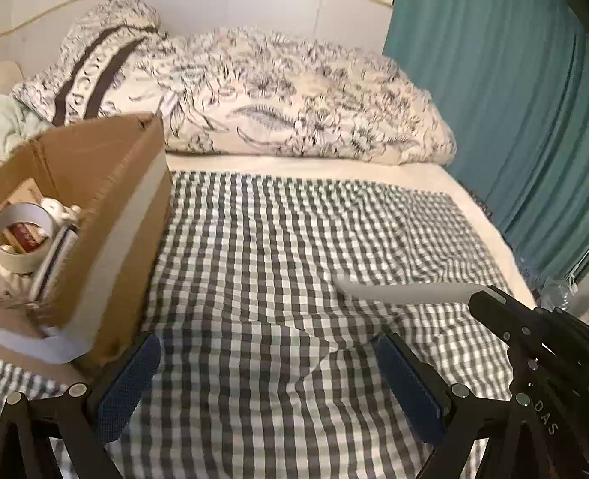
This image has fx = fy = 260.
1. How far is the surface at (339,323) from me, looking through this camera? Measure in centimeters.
Around 27.2 centimeters
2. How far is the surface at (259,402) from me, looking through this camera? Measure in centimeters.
Around 20.0 centimeters
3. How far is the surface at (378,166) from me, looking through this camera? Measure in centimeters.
Around 60.6 centimeters
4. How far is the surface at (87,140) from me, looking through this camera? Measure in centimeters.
Around 25.7 centimeters
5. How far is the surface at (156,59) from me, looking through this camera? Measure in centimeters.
Around 39.5 centimeters
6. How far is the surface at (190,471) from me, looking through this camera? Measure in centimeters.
Around 13.5 centimeters
